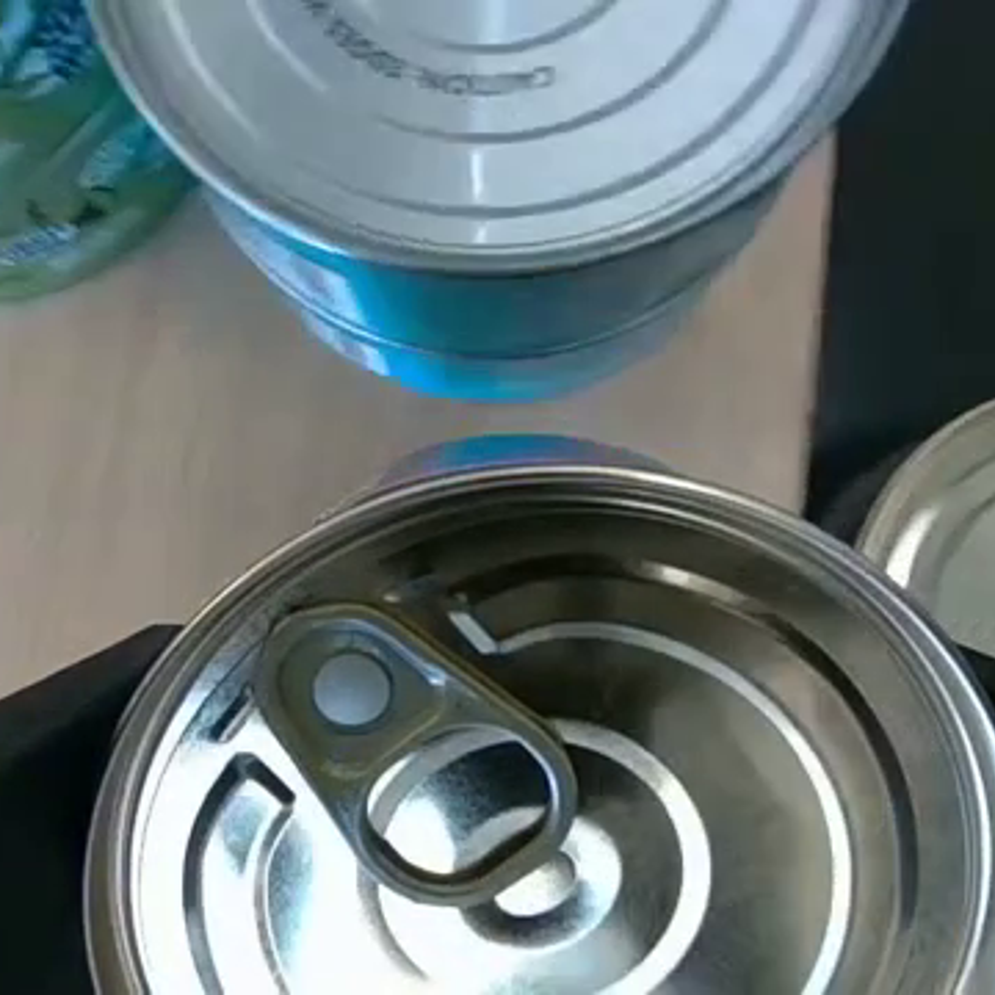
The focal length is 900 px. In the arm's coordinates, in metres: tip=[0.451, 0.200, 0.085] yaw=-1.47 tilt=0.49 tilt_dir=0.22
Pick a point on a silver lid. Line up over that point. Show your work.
Silver lid: pixel (786, 855)
Going straight down, the gripper lands at: (535, 662)
Offset right in the picture ≈ 0.021 m
Offset up in the picture ≈ -0.016 m
Picture right, in the arm's axes = (cos(yaw), sin(yaw)) = (cos(-1.47), sin(-1.47)) = (0.101, -0.995)
Picture up, in the arm's axes = (-sin(yaw), cos(yaw)) = (0.995, 0.101)
Move = offset right × picture right + offset up × picture up = 0.021 × (0.101, -0.995) + (-0.016) × (0.995, 0.101) = (-0.014, -0.023) m
Target = tip + move = (0.451, 0.200) + (-0.014, -0.023) = (0.437, 0.177) m
Distance to move = √((-0.014)² + (-0.023)²) = 0.027 m
Lined up to begin with (within 0.02 m)? 0.027 ≥ 0.02, so no
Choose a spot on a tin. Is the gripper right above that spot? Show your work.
Tin: pixel (490, 178)
Going straight down, the gripper lands at: (535, 662)
Offset right in the picture ≈ -0.004 m
Offset up in the picture ≈ 0.048 m
Picture right, in the arm's axes = (cos(yaw), sin(yaw)) = (cos(-1.47), sin(-1.47)) = (0.101, -0.995)
Picture up, in the arm's axes = (-sin(yaw), cos(yaw)) = (0.995, 0.101)
Move = offset right × picture right + offset up × picture up = -0.004 × (0.101, -0.995) + 0.048 × (0.995, 0.101) = (0.047, 0.009) m
Target = tip + move = (0.451, 0.200) + (0.047, 0.009) = (0.498, 0.209) m
Distance to move = √(0.047² + 0.009²) = 0.048 m
Lined up (within 0.02 m)? 0.048 ≥ 0.02, so no
